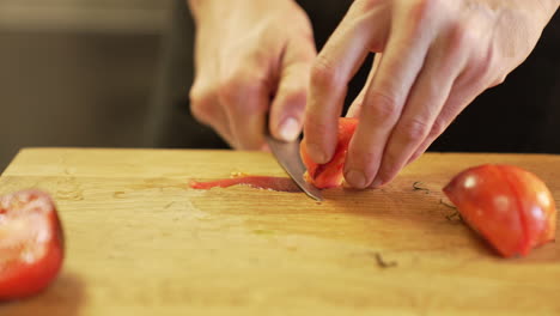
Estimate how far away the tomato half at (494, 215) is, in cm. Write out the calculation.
Endpoints: (469, 167), (545, 243)
Physical size ≈ 5.9 cm
Size in the image = sqrt((545 - 469)^2 + (243 - 167)^2) = 107 px
Focal length ≈ 1050 px
Distance = focal length * physical size / size in the image = 1050 * 5.9 / 107 = 57.9 cm
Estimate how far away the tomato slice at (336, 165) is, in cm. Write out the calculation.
Endpoints: (340, 117), (323, 189)
Physical size ≈ 4.4 cm
Size in the image = sqrt((340 - 323)^2 + (189 - 117)^2) = 74 px
Distance = focal length * physical size / size in the image = 1050 * 4.4 / 74 = 62.4 cm
